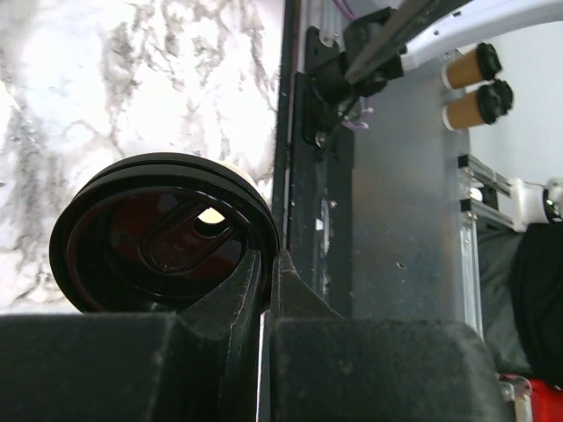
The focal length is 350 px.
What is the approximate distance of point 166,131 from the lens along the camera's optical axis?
375 mm

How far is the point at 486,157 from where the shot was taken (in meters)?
0.957

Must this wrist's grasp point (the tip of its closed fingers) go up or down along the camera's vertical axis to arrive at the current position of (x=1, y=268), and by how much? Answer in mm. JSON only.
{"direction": "down", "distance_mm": 24}

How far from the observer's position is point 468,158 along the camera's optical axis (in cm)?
82.6

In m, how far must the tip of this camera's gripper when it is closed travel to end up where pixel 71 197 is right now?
0.246

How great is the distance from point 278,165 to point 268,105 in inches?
3.37

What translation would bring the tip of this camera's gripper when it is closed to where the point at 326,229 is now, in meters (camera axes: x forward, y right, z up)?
(0.360, 0.070, -0.002)

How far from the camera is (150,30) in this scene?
379 mm

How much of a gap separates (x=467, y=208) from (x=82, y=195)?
0.842 metres

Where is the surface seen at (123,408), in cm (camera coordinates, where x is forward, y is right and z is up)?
(2.9, -1.4, -1.6)

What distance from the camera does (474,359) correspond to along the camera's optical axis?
3.2 cm

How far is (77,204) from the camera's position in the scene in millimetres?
121

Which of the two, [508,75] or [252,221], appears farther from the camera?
[508,75]

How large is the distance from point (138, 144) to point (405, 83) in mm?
587

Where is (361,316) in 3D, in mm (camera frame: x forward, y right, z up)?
(532, 121, -157)

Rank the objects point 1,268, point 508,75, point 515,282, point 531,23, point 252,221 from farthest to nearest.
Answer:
point 508,75
point 515,282
point 531,23
point 1,268
point 252,221

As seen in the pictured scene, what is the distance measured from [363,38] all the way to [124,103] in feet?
0.971

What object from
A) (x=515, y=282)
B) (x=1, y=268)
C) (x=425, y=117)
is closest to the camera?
(x=1, y=268)

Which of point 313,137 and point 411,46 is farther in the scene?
point 313,137

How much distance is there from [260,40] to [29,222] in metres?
0.369

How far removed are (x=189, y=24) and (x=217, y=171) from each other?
362mm

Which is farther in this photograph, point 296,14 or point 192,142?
point 296,14

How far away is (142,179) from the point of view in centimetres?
11.9

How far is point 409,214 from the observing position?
0.660 metres

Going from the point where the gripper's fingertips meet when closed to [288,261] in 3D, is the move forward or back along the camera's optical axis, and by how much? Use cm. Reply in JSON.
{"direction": "back", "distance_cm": 2.2}

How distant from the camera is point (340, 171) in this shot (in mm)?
547

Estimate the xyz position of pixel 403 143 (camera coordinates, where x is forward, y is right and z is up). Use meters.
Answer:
(0.682, 0.237, 0.142)
